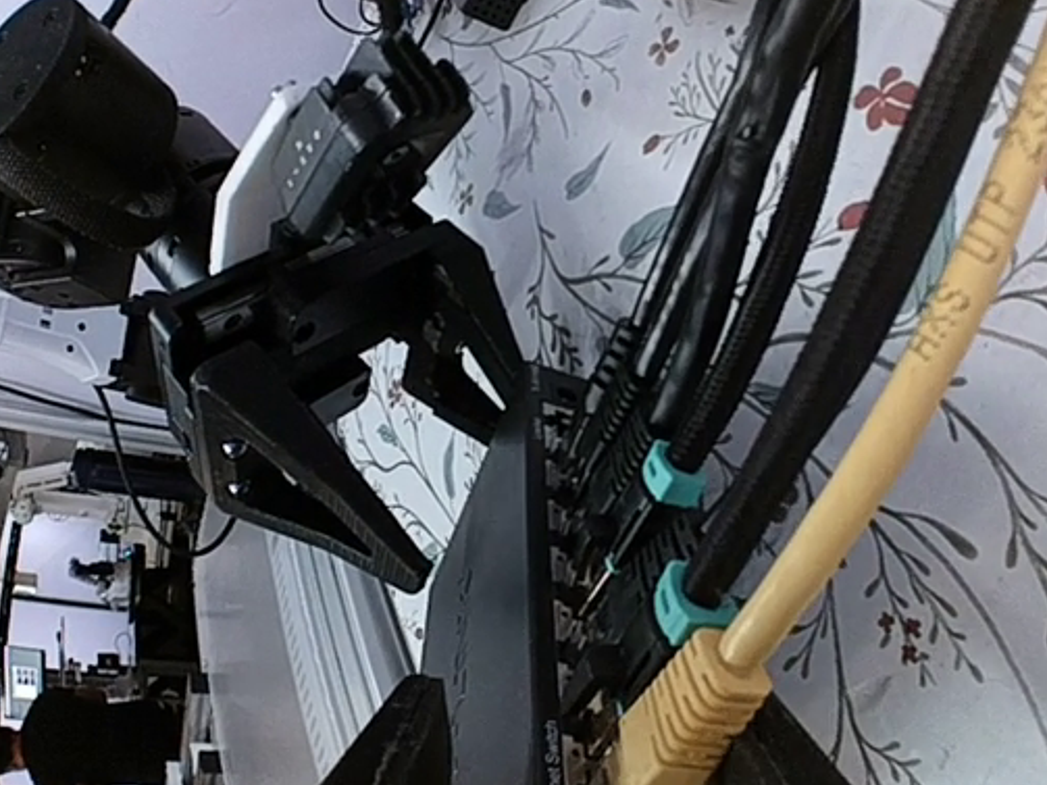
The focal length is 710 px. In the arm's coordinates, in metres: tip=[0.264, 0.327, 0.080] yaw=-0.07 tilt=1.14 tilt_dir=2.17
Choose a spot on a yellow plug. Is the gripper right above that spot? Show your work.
Yellow plug: pixel (685, 719)
Where the gripper would land: (577, 702)
Offset right in the picture ~ 0.026 m
Offset up in the picture ~ 0.002 m
Picture right, in the arm's axes = (cos(yaw), sin(yaw)) = (cos(-0.07), sin(-0.07)) = (0.998, -0.070)
Picture up, in the arm's axes = (-sin(yaw), cos(yaw)) = (0.070, 0.998)
Move = offset right * picture right + offset up * picture up = 0.026 * (0.998, -0.070) + 0.002 * (0.070, 0.998) = (0.026, 0.000) m
Goal = tip + move = (0.264, 0.327) + (0.026, 0.000) = (0.290, 0.327) m
Length of the move = sqrt(0.026**2 + 0.000**2) = 0.026 m
Lined up (within 0.02 m)? 0.026 >= 0.02, so no
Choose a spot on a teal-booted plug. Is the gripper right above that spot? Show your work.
Teal-booted plug: pixel (673, 488)
Where the gripper would land: (577, 702)
Offset right in the picture ~ 0.010 m
Offset up in the picture ~ 0.032 m
Picture right, in the arm's axes = (cos(yaw), sin(yaw)) = (cos(-0.07), sin(-0.07)) = (0.998, -0.070)
Picture up, in the arm's axes = (-sin(yaw), cos(yaw)) = (0.070, 0.998)
Move = offset right * picture right + offset up * picture up = 0.010 * (0.998, -0.070) + 0.032 * (0.070, 0.998) = (0.012, 0.031) m
Goal = tip + move = (0.264, 0.327) + (0.012, 0.031) = (0.276, 0.358) m
Length of the move = sqrt(0.012**2 + 0.031**2) = 0.033 m
Lined up (within 0.02 m)? 0.033 >= 0.02, so no
